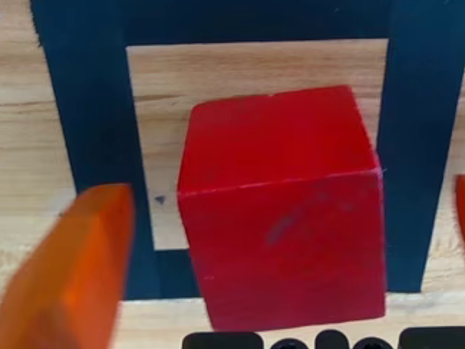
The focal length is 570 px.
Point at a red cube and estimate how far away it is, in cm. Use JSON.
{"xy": [280, 197], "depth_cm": 10.6}
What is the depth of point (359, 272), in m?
0.115
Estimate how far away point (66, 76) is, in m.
0.138
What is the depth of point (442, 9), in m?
0.131
